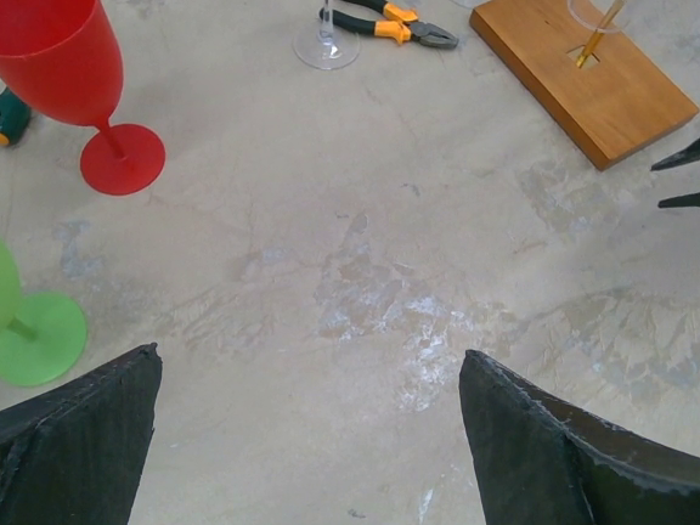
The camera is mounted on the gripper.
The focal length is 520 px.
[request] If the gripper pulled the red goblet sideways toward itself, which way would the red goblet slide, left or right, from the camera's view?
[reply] right
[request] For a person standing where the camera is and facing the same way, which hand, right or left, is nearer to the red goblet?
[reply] left
